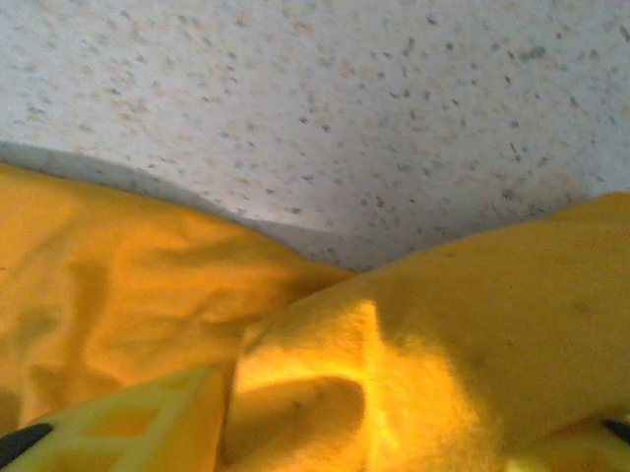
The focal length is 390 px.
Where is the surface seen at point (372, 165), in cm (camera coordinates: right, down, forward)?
(2.0, -2.6, 13.4)

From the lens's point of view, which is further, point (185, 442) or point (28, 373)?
point (28, 373)

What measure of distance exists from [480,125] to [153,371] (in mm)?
154

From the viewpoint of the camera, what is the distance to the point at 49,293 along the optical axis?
156mm

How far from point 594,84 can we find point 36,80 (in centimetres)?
19.6

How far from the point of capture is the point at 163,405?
0.07 meters

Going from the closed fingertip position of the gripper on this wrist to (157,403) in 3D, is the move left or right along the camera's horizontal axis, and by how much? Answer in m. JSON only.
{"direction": "left", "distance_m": 0.031}

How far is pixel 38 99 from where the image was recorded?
14.7 centimetres

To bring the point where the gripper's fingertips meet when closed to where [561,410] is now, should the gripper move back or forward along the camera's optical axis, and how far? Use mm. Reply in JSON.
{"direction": "back", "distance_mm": 28}

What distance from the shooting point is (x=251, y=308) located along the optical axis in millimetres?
144

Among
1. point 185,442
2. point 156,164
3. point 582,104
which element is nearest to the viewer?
point 185,442

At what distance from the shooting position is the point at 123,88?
0.14 metres

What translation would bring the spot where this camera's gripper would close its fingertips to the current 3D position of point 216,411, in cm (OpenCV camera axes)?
(-2.3, 0.2, -1.2)

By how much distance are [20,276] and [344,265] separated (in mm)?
136

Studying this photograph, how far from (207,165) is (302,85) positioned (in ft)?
0.15

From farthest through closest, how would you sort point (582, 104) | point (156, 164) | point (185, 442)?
point (156, 164)
point (582, 104)
point (185, 442)

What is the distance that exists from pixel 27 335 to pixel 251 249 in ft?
0.36

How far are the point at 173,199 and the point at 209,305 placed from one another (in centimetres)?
4.3

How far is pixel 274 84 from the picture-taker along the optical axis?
13.3 cm

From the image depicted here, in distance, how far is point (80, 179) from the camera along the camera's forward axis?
15.2 centimetres

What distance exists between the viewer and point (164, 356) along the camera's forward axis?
6.06 inches

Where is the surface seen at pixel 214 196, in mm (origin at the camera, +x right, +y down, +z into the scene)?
(-39, -16, 145)

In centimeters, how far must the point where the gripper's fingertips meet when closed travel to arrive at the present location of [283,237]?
6.4

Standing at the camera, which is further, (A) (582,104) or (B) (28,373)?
(B) (28,373)

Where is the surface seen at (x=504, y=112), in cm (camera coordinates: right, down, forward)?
(6.1, -4.2, 12.5)

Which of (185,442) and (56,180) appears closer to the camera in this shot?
(185,442)

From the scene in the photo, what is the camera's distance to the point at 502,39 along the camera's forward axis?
120 mm
